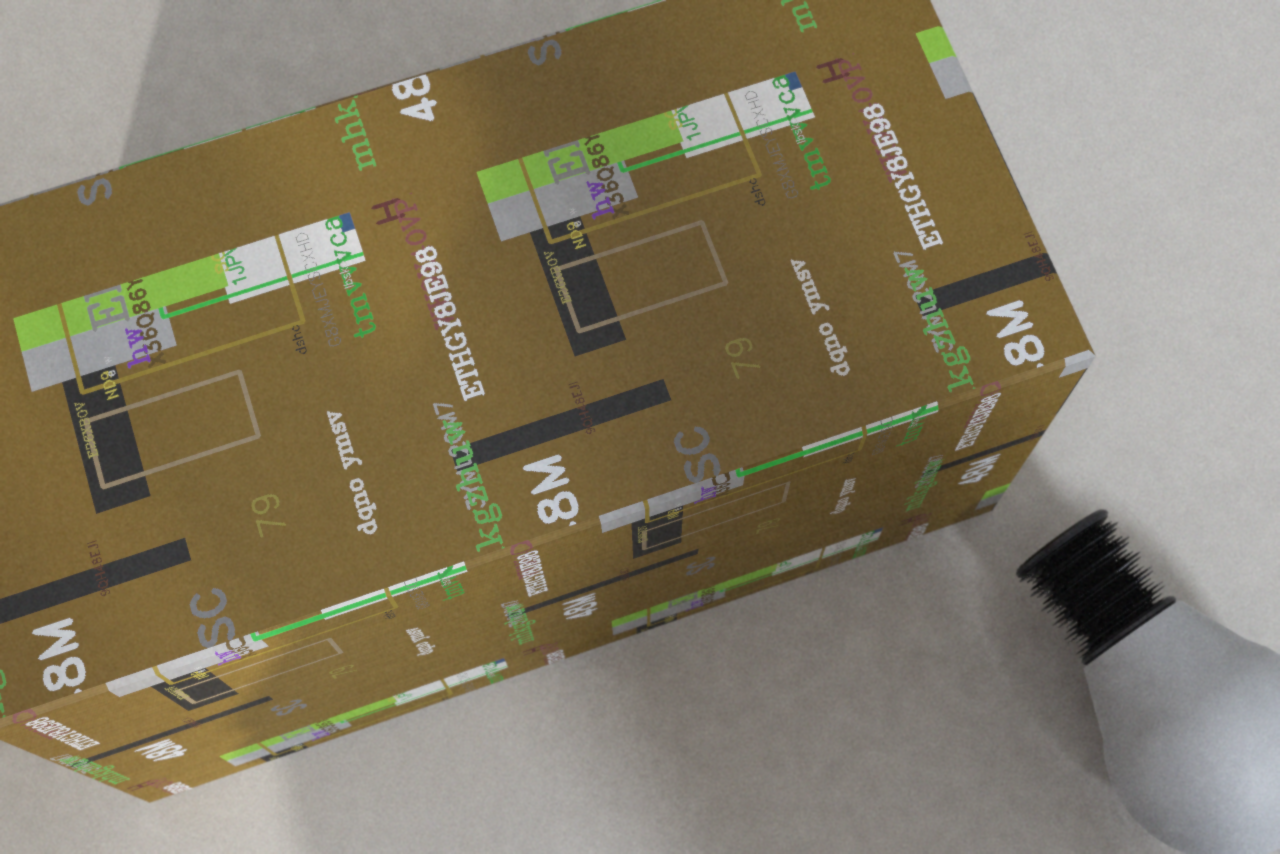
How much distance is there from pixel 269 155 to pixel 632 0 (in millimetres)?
106

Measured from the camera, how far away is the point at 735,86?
0.726 ft

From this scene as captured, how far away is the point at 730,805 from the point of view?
0.261 meters

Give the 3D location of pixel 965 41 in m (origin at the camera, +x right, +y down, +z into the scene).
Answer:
(0.056, -0.067, 0.303)

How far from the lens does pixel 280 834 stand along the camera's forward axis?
0.260 m

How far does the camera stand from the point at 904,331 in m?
0.210

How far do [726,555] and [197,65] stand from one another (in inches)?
5.30

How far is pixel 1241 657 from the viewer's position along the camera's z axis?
24.0cm

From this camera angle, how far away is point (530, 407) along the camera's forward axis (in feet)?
0.681

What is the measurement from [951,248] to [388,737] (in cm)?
11.5

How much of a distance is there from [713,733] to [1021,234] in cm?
9.3

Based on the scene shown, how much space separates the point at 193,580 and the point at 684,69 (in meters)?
0.088

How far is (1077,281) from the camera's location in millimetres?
288

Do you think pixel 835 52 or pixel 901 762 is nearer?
pixel 835 52

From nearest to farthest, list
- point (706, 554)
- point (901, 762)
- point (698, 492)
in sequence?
point (698, 492)
point (706, 554)
point (901, 762)

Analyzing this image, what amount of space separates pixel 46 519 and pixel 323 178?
2.10 inches

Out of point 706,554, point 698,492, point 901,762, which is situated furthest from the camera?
point 901,762

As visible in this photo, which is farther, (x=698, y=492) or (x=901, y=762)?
(x=901, y=762)

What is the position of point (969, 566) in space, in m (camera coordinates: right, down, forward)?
(0.052, 0.022, 0.273)

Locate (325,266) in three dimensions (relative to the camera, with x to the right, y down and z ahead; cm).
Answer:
(-3.9, -2.0, 21.4)

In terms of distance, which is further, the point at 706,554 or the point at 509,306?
the point at 706,554

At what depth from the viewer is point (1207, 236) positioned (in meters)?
0.290

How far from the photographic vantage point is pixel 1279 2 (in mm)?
304
